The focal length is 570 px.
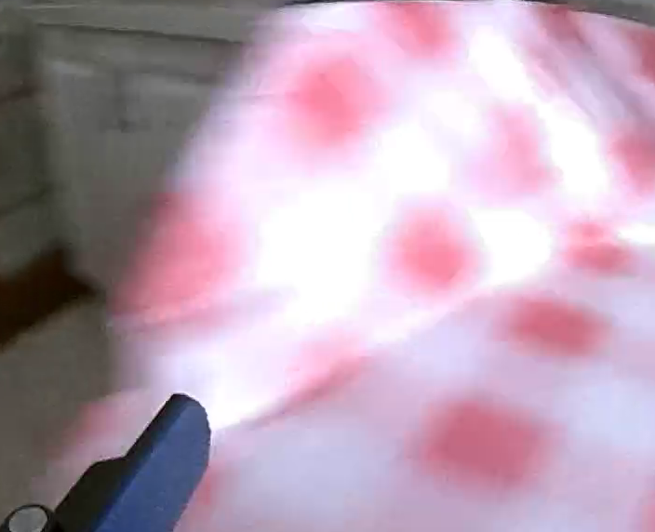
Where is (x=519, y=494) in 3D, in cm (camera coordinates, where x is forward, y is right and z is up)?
(22.7, 8.0, -10.1)

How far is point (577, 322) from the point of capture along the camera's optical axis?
333 mm

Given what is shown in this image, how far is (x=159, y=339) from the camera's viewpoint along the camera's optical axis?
0.237 metres

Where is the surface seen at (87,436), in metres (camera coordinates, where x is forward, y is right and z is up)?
(0.240, -0.112, -0.077)

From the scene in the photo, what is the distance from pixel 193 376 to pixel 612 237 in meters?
0.337

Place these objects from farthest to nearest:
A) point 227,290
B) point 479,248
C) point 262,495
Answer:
1. point 479,248
2. point 227,290
3. point 262,495

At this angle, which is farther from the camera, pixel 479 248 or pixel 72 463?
pixel 479 248

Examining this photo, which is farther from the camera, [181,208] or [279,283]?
[279,283]

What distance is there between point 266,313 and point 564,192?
242mm

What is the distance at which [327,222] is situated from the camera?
11.50 inches

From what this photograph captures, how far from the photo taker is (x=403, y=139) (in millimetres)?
313

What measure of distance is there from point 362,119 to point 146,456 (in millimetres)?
232

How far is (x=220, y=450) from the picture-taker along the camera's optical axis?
25.2 cm

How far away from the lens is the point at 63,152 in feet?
3.983

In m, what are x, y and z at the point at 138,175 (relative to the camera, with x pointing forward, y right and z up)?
(1.028, -0.359, 0.163)

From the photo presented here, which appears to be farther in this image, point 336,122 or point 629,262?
point 629,262

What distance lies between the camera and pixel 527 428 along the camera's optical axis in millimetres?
261

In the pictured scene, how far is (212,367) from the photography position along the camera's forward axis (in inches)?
9.60

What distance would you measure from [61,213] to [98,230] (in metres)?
0.201

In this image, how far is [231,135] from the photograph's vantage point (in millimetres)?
252

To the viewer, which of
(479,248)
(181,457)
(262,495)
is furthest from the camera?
(479,248)

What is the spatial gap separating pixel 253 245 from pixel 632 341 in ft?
0.756

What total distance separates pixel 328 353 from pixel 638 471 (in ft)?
0.531
